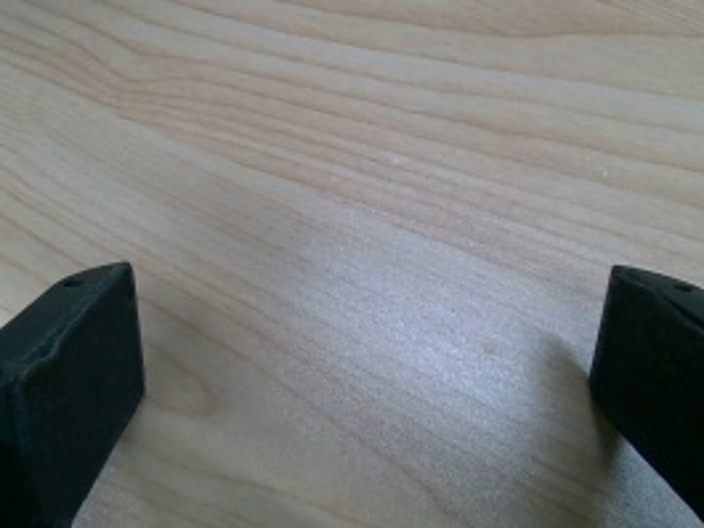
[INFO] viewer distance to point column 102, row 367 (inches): 3.0
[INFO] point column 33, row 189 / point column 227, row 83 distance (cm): 4.9
